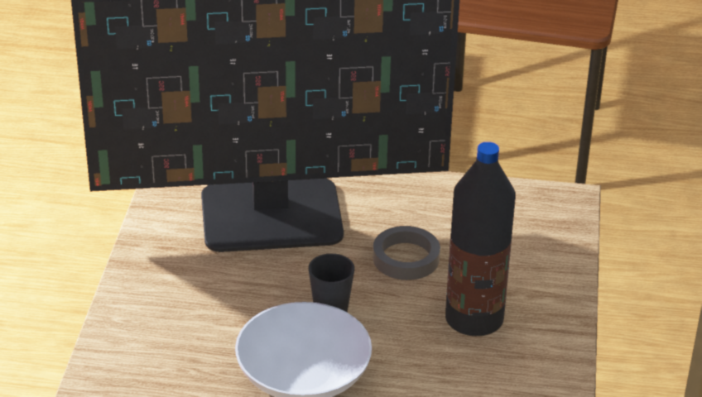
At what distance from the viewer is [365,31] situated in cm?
248.4

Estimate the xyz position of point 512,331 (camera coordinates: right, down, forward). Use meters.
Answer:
(0.239, 0.197, 2.473)

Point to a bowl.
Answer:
(303, 350)

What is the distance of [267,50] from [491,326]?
0.53m

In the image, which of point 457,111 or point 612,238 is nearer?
point 612,238

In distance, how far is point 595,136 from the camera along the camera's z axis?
4.46 m

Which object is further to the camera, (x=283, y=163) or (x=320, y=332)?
(x=283, y=163)

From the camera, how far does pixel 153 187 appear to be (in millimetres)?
2614

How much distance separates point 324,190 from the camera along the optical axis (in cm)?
272.1

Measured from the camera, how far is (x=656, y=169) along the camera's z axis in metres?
4.35

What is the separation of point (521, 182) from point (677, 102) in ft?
6.39

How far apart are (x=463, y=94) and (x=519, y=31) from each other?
2.016 ft

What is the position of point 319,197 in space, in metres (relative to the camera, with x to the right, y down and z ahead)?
(-0.050, -0.002, 2.707)

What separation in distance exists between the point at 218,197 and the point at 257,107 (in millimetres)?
222

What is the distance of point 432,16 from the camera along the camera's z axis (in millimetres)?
2481

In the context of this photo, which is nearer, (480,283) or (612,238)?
(480,283)

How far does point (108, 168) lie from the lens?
101.63 inches

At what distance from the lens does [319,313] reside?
2.44m
